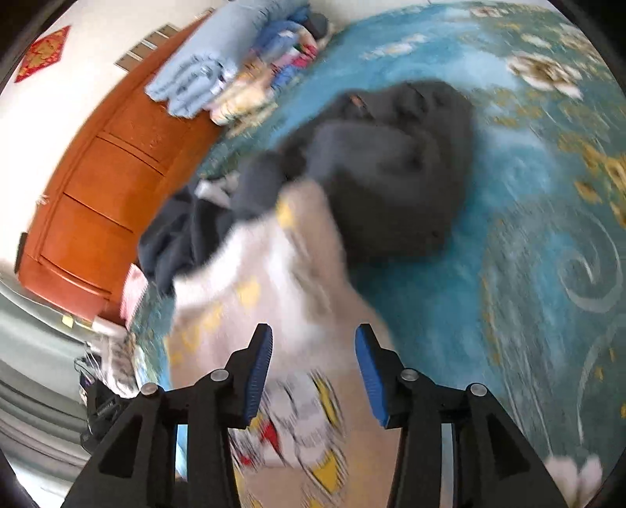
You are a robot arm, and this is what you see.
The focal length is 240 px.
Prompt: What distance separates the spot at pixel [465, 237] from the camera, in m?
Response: 0.176

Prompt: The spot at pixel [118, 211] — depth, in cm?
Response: 67.2

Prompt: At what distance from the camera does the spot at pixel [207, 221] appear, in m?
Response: 0.338

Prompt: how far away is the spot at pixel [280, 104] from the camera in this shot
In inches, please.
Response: 24.5

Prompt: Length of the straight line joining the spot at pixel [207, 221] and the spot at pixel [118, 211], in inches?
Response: 26.7

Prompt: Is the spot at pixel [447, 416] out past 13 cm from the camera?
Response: no

